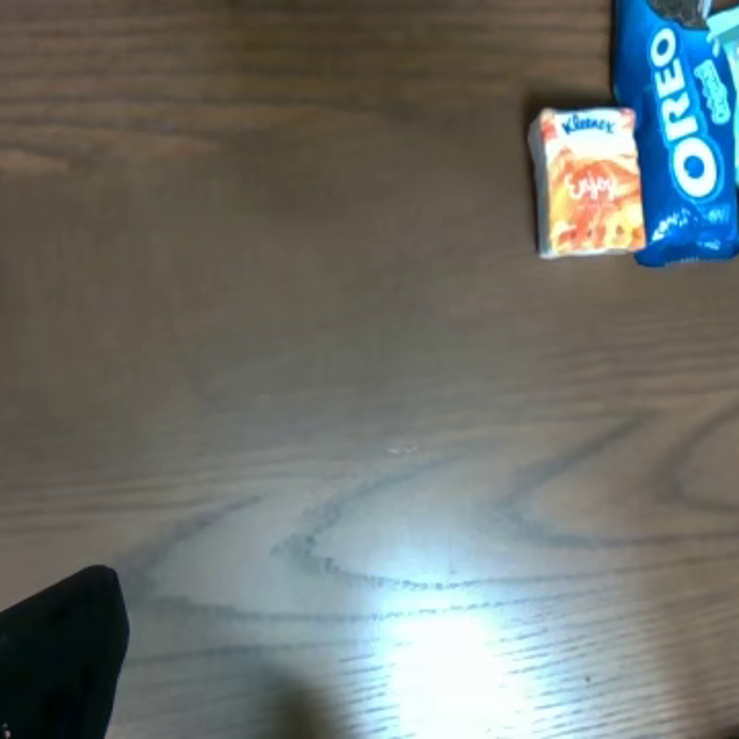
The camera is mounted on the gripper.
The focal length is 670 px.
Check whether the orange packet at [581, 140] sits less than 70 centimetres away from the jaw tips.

Yes.

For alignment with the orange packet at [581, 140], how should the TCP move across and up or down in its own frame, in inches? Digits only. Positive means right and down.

[2.9, -1.1]

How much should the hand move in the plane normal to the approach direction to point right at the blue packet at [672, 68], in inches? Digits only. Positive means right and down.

[4.8, -2.4]

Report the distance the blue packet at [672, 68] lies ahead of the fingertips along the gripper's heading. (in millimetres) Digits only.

305

